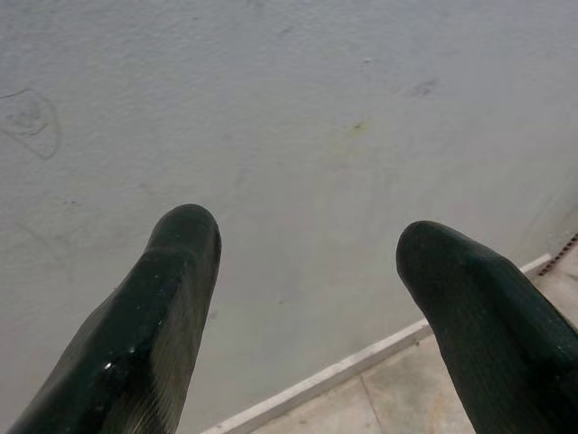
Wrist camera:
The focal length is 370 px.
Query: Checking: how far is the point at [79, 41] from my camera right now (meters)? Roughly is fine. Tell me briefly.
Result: From where the picture was taken, the point at [79, 41] is about 0.18 meters away.
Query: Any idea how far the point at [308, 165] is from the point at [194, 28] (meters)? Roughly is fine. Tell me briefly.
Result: Measured point to point, the point at [308, 165] and the point at [194, 28] are 0.15 meters apart.
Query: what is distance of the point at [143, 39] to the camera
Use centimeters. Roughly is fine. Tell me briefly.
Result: The depth of the point at [143, 39] is 20 centimeters.
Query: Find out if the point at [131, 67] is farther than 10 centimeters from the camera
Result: yes
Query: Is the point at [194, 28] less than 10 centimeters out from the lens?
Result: no
